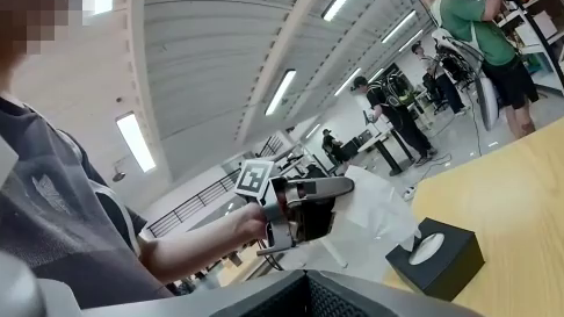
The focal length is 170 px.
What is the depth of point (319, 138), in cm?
468.6
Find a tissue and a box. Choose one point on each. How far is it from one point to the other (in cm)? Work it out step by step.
Tissue: pixel (374, 206), depth ≈ 25.1 cm
Box: pixel (441, 278), depth ≈ 17.9 cm
Gap in the image plane ≈ 11.8 cm
Depth gap = 25.1 − 17.9 = 7.2 cm
Distance = √(gap in the image plane² + depth gap²) = √(11.8² + 7.2²) = 13.8 cm
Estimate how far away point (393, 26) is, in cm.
361.3
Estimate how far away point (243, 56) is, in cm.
206.2
